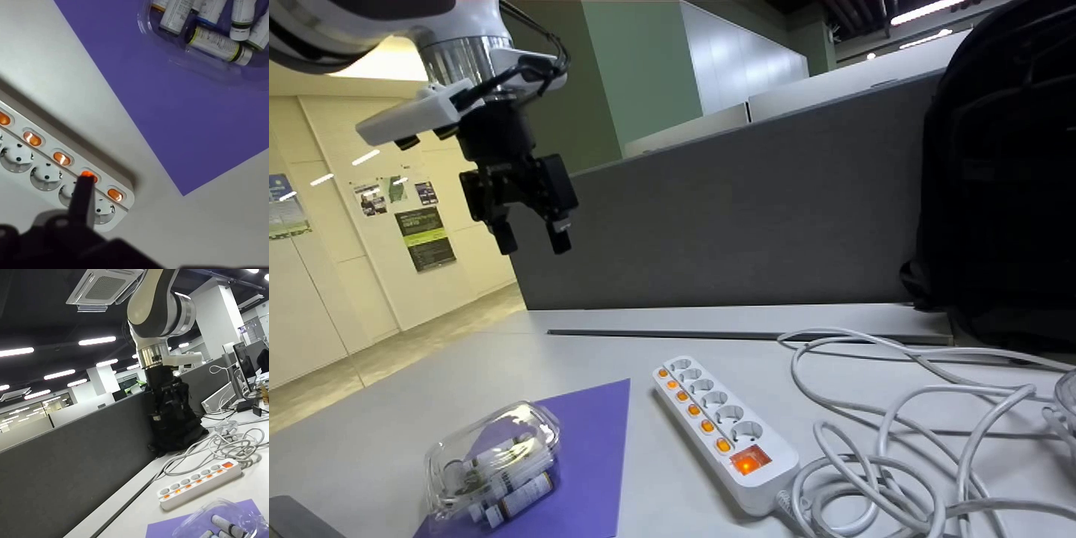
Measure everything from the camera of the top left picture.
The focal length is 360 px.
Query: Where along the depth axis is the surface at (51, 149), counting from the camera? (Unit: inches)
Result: 16.6 inches
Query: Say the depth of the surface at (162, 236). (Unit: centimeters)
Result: 53.6 centimeters
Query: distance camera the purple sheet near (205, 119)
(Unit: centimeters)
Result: 46.7 centimeters
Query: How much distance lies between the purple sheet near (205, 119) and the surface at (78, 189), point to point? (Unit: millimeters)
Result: 348 millimeters
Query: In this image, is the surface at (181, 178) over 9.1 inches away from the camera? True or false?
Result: True
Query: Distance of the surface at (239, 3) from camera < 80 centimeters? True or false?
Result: True
